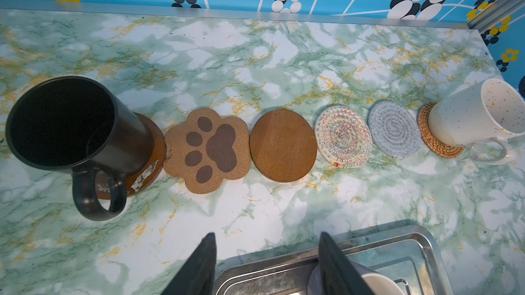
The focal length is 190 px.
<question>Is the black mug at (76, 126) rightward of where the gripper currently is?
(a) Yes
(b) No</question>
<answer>b</answer>
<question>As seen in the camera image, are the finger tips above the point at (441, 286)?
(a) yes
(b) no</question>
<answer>a</answer>
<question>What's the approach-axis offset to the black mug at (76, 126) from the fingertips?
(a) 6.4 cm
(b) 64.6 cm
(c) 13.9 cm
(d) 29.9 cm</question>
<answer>c</answer>
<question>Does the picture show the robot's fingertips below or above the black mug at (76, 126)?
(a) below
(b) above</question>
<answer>a</answer>
